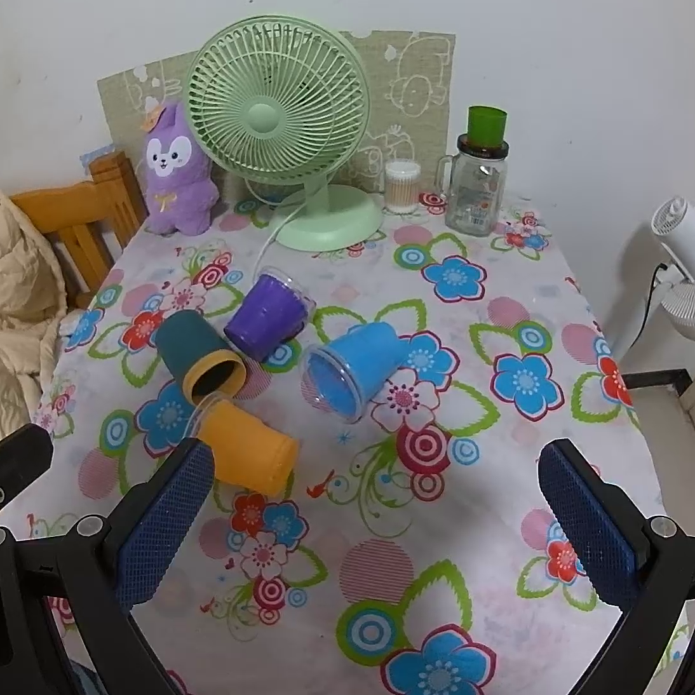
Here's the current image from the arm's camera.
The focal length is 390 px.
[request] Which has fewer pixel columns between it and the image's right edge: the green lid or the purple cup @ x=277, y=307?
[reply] the green lid
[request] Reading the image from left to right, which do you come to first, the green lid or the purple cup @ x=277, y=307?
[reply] the purple cup
